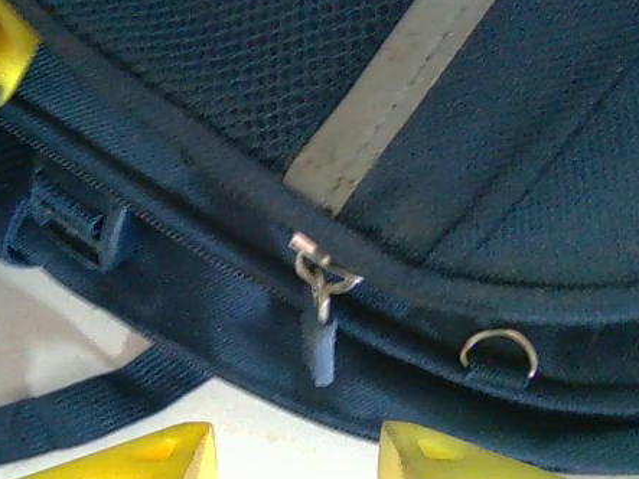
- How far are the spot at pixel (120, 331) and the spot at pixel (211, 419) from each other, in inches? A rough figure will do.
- Roughly 2 inches.
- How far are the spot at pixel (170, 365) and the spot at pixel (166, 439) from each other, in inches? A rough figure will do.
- Roughly 6 inches.
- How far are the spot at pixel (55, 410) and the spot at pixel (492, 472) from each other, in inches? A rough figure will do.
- Roughly 8 inches.
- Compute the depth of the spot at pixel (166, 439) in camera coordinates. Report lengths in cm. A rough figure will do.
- I'd say 8 centimetres.
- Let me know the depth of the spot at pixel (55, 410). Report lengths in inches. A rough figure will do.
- Maybe 9 inches.
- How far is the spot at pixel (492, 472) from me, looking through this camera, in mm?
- It's about 73 millimetres away.
